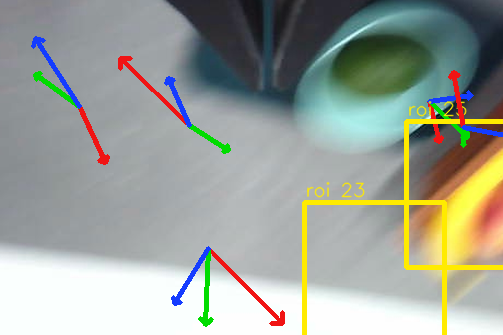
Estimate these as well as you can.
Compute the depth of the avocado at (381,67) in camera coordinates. 38.9 centimetres.
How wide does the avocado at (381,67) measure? 4.7 centimetres.
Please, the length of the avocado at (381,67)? 8.2 centimetres.
